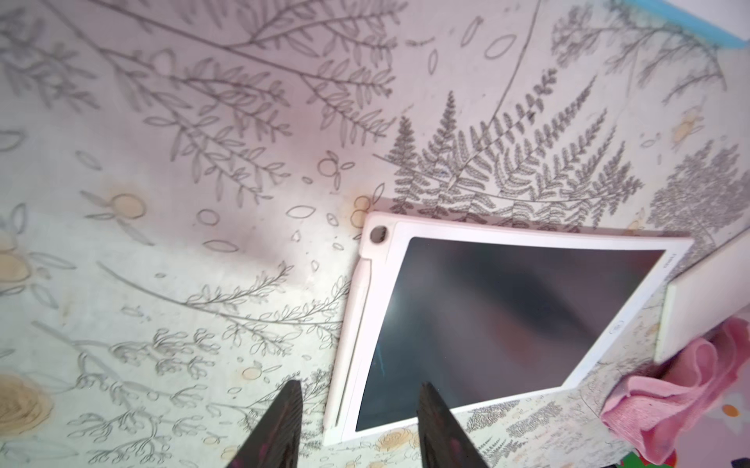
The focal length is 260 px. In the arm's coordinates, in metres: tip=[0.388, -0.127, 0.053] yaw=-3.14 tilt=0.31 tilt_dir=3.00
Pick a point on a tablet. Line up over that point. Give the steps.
Tablet: at (485, 311)
Going straight down, the gripper lands at: (340, 306)
Gap right in the picture ≈ 0.088 m
Gap up in the picture ≈ -0.022 m
Picture right, in the arm's axes = (cos(yaw), sin(yaw)) = (cos(-3.14), sin(-3.14)) = (-1.000, -0.002)
Picture up, in the arm's axes = (-sin(yaw), cos(yaw)) = (0.002, -1.000)
Move = gap right * picture right + gap up * picture up = 0.088 * (-1.000, -0.002) + (-0.022) * (0.002, -1.000) = (-0.088, 0.022) m
Target = tip + move = (0.388, -0.127) + (-0.088, 0.022) = (0.300, -0.105) m
Length of the move = sqrt((-0.088)^2 + 0.022^2) = 0.091 m
Lined up already (within 0.02 m)? 0.091 >= 0.02, so no
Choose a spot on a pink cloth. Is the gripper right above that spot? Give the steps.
Pink cloth: at (652, 408)
Going straight down, the gripper lands at: (340, 306)
Gap right in the picture ≈ 0.350 m
Gap up in the picture ≈ -0.214 m
Picture right, in the arm's axes = (cos(yaw), sin(yaw)) = (cos(-3.14), sin(-3.14)) = (-1.000, -0.002)
Picture up, in the arm's axes = (-sin(yaw), cos(yaw)) = (0.002, -1.000)
Move = gap right * picture right + gap up * picture up = 0.350 * (-1.000, -0.002) + (-0.214) * (0.002, -1.000) = (-0.350, 0.213) m
Target = tip + move = (0.388, -0.127) + (-0.350, 0.213) = (0.038, 0.086) m
Length of the move = sqrt((-0.350)^2 + 0.213^2) = 0.410 m
Lined up (within 0.02 m)? 0.410 >= 0.02, so no
